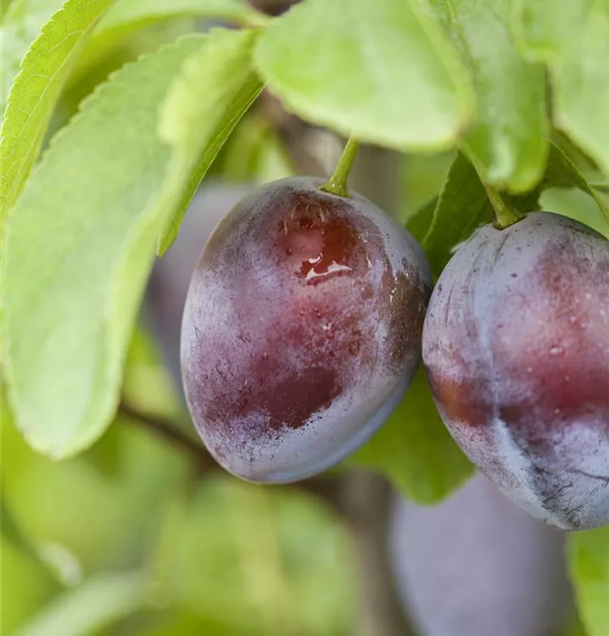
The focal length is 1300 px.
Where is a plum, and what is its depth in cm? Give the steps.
Pixel: (300, 330)
Opposite edges: (252, 480), (341, 198)
Span in pixels = √((341 − 252)² + (480 − 198)²) = 296 px
Real span ≈ 4.1 cm
Distance = focal length × real span / span in pixels = 1300 × 4.1 / 296 = 18.0 cm
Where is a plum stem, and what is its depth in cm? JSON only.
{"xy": [342, 170], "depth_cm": 18.7}
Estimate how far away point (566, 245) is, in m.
0.17
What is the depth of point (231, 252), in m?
0.18
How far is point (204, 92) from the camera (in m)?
0.16
